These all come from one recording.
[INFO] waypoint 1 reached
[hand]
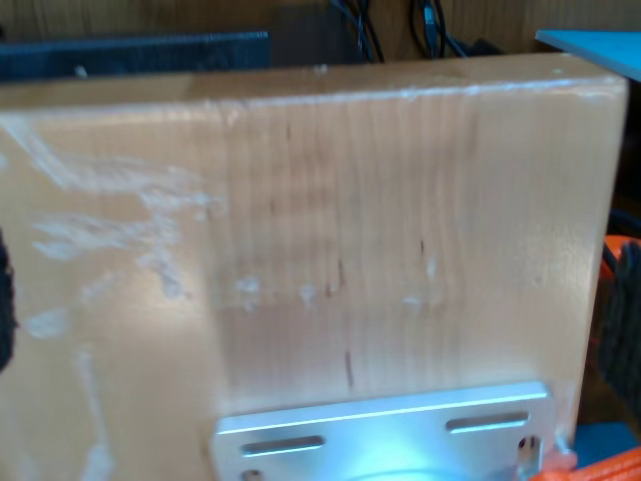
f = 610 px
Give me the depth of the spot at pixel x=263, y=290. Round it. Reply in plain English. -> Looking through the camera, the spot at pixel x=263, y=290 is about 0.20 m away.
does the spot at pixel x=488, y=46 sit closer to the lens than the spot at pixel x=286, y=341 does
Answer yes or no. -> No.
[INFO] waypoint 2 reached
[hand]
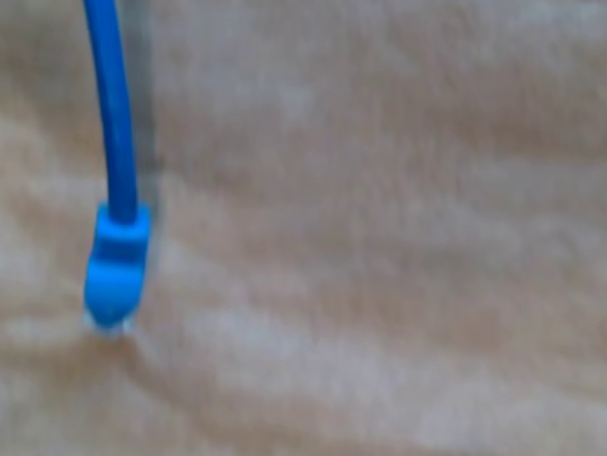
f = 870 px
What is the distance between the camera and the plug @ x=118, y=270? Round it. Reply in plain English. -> From the viewpoint of this photo, the plug @ x=118, y=270 is 0.20 m away.
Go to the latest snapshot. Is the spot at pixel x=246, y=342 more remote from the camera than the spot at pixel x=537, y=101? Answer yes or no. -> Yes.
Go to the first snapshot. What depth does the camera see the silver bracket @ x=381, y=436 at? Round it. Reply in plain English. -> The silver bracket @ x=381, y=436 has a depth from the camera of 0.23 m.
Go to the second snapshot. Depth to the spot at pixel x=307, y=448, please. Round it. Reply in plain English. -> The camera is separated from the spot at pixel x=307, y=448 by 0.23 m.
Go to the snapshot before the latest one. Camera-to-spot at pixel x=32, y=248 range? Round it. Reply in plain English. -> Along the camera's viewing axis, the spot at pixel x=32, y=248 is 0.19 m out.
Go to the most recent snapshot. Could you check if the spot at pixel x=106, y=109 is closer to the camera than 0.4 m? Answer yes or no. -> Yes.
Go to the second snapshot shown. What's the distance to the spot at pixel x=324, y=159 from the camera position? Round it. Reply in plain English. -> As far as I can tell, the spot at pixel x=324, y=159 is 0.20 m from the camera.
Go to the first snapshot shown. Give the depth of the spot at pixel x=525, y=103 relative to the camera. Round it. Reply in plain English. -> The spot at pixel x=525, y=103 has a depth from the camera of 0.18 m.
